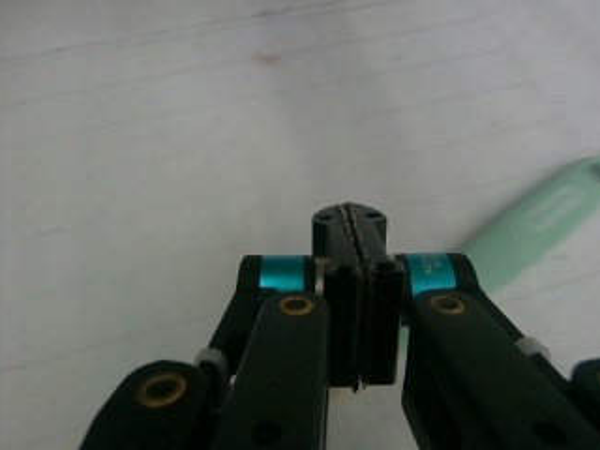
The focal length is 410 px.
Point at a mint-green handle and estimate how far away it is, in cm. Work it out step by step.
Position in the image: (539, 220)
Edges: (529, 191), (564, 238)
Span in the image = sqrt((564 - 529)**2 + (238 - 191)**2) = 59 px
Physical span ~ 1.9 cm
Depth = focal length * physical span / span in the image = 410 * 1.9 / 59 = 13.2 cm
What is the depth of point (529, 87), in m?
0.16
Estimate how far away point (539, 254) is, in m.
0.13
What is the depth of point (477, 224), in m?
0.14
